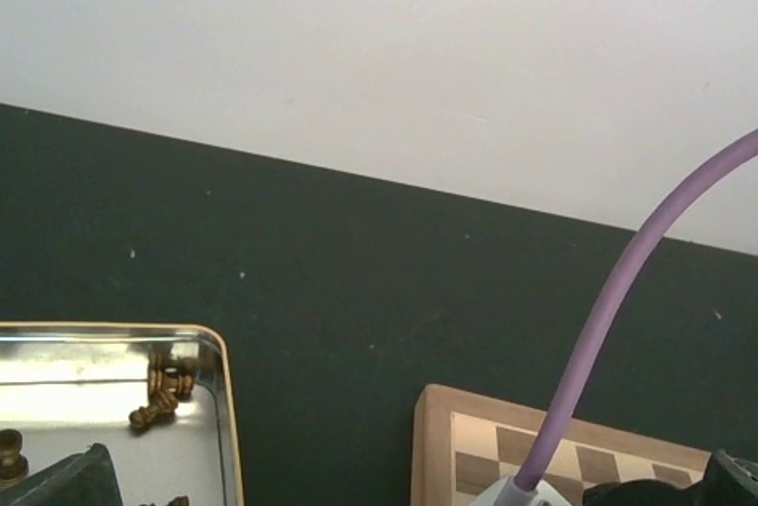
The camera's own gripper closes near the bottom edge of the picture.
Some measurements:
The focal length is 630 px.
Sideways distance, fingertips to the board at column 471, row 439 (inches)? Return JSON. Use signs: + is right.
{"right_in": 1.5}
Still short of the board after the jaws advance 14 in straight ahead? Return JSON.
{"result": false}
